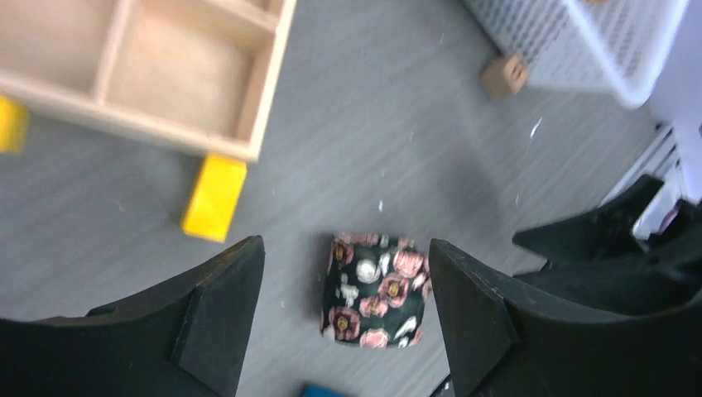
<question>Distance of the white basket at (593, 47) relative to the wooden box at (154, 70) (inches)? Round it.</question>
<answer>13</answer>
<question>With the gripper opened to 4 inches, will the wooden cube at (505, 74) fit between the fingers? Return a boolean.</question>
<answer>True</answer>
<question>The white basket is how far from the camera (inches)? Round it.</question>
<answer>11</answer>
<question>Which of these two is further from the camera: the wooden box, the wooden cube at (505, 74)?</question>
<answer>wooden cube</answer>
